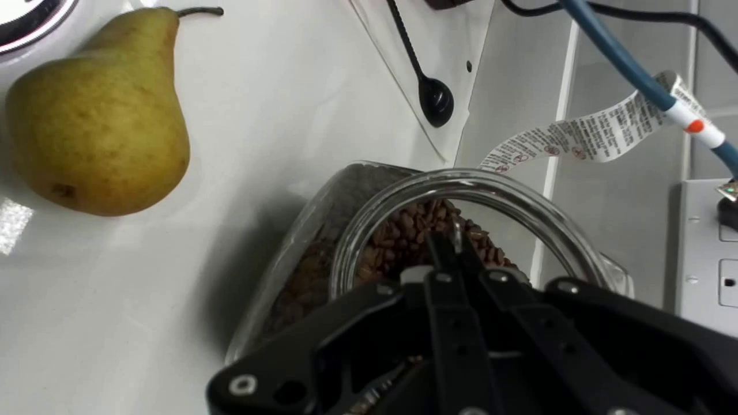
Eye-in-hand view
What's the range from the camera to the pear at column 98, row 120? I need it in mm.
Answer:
154
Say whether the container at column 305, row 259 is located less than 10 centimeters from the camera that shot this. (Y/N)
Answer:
N.
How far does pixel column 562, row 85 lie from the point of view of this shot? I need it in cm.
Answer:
43.7
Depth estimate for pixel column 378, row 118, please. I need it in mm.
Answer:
367
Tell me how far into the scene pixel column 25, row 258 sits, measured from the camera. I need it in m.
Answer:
0.186
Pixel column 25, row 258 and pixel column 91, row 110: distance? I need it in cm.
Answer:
8.4
